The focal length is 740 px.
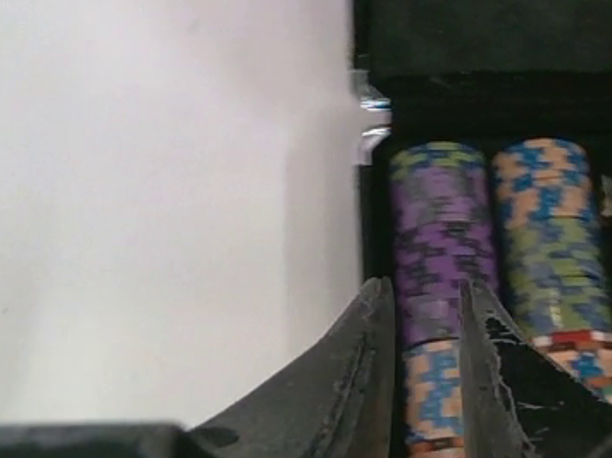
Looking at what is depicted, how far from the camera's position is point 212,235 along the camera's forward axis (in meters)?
0.33

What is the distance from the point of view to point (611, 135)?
30.1 centimetres

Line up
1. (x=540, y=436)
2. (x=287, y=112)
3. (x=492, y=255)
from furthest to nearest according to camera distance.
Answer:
(x=287, y=112)
(x=492, y=255)
(x=540, y=436)

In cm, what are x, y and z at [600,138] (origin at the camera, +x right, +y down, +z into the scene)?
(12.6, -3.9, 30.0)

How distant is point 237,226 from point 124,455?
0.30 meters

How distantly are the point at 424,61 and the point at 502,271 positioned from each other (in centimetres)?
9.4

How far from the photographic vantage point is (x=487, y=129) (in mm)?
301

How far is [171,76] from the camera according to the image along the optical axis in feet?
1.19

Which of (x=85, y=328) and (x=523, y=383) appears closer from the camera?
(x=523, y=383)

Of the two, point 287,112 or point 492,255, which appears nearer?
point 492,255

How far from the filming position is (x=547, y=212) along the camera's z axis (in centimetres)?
27.7

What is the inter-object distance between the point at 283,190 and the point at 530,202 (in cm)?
11.3

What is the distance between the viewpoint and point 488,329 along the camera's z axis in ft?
0.36

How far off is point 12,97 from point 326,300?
17.4 cm

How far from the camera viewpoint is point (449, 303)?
266 millimetres

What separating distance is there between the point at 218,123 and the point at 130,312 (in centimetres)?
9.4

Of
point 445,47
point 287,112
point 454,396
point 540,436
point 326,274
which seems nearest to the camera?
point 540,436

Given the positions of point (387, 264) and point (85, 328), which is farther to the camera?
point (85, 328)

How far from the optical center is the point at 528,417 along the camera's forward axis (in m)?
0.08

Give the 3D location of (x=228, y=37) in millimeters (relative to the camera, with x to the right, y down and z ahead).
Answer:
(-36, -94, 370)

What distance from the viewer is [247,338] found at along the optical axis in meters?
0.31

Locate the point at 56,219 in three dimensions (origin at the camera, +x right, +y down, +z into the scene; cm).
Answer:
(-10.5, -0.4, 33.9)

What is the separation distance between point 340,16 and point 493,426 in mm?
321
